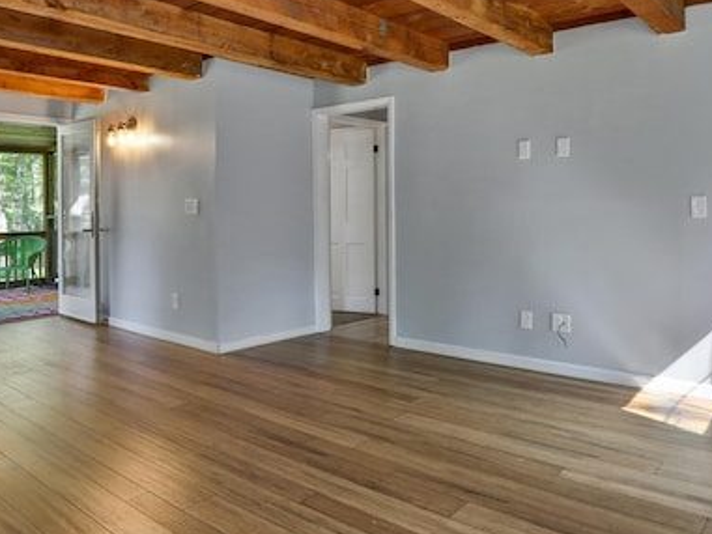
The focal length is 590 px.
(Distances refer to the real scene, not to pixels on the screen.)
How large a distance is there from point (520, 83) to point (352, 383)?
2323 millimetres

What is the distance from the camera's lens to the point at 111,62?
4.23 metres

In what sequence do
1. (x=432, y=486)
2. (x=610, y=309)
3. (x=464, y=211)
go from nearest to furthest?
1. (x=432, y=486)
2. (x=610, y=309)
3. (x=464, y=211)

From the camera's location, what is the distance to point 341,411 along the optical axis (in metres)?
3.43

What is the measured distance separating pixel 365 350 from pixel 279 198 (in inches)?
58.5

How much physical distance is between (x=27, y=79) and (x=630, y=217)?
5.52 meters

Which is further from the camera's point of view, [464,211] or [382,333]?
[382,333]

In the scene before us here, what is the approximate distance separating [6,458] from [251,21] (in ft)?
8.91

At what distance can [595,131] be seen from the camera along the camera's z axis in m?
3.56

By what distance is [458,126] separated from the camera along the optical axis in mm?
4256

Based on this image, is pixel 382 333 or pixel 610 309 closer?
pixel 610 309

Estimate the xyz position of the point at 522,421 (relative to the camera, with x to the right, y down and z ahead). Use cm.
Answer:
(89, 81, 311)

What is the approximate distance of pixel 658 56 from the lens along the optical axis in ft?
10.7

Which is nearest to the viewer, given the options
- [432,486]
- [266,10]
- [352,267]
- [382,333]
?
[432,486]

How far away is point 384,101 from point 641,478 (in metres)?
3.34

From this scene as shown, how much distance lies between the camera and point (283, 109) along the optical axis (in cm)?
513

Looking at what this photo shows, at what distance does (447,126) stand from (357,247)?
8.15 ft

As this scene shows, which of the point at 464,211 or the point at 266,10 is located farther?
the point at 464,211

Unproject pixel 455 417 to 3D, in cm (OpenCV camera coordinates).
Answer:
(55, 81, 323)

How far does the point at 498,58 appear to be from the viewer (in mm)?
3982

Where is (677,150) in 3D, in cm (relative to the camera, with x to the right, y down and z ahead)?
(190, -69, 323)

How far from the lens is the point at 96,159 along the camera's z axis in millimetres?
6164

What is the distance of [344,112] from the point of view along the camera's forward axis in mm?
5057
